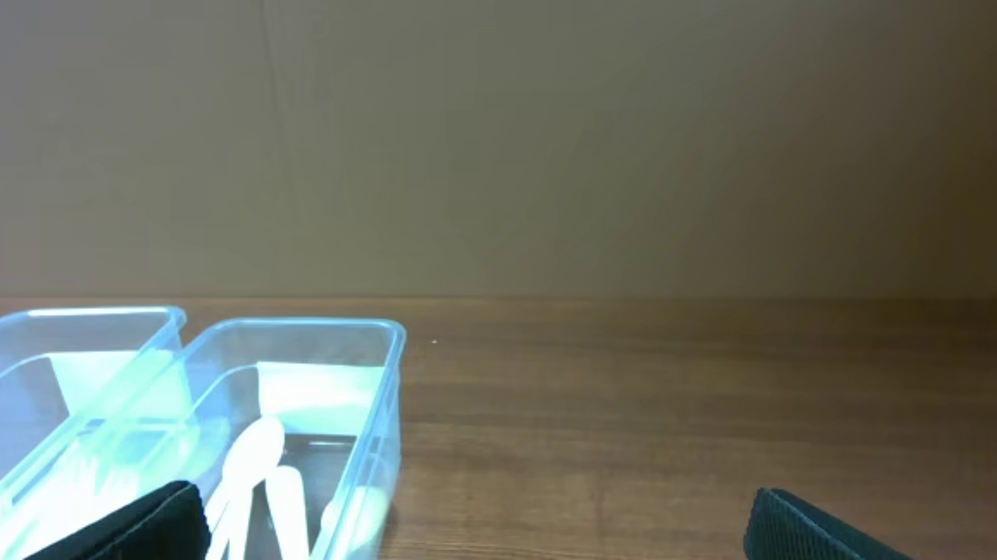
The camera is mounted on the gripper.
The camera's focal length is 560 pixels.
distance from fingertips to the container at x=45, y=362: 17 in
distance, fingertips to the white plastic utensil at x=283, y=481: 11 in
